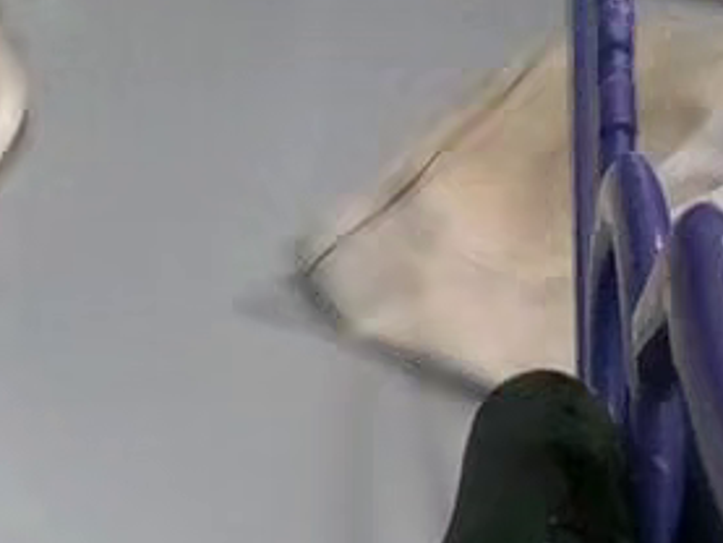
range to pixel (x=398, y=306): 0.365 metres.
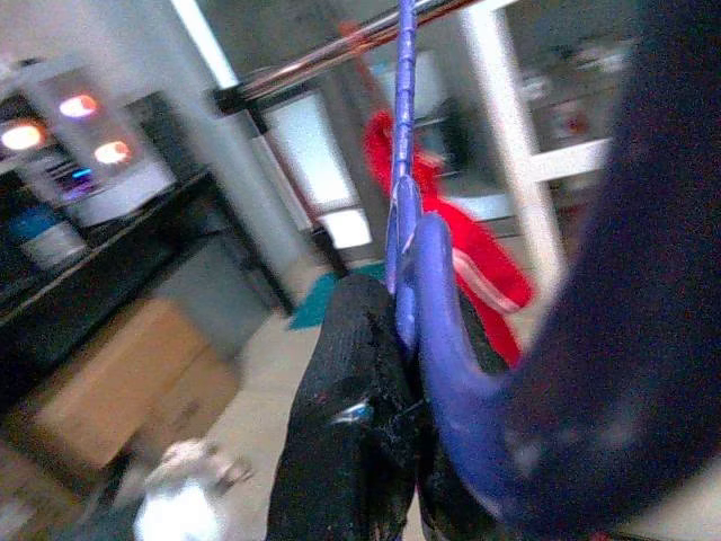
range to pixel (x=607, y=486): 0.053 metres.
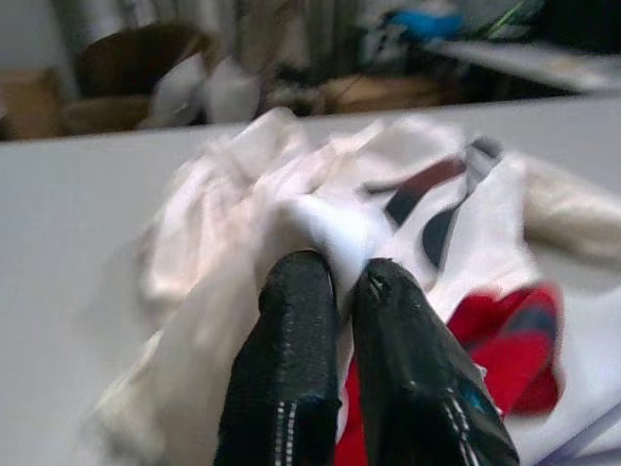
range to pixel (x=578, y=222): 0.425 metres.
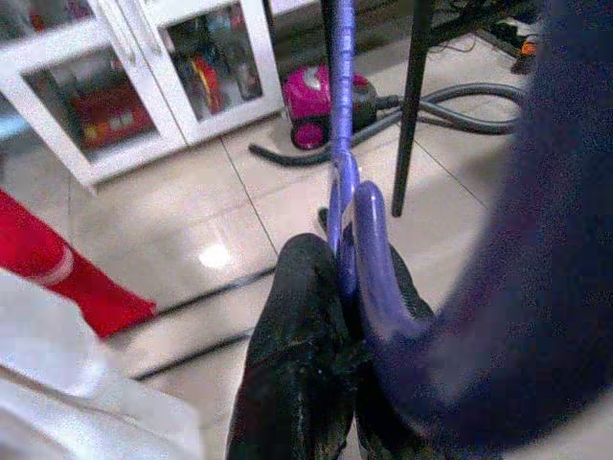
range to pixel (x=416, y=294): 0.070 metres.
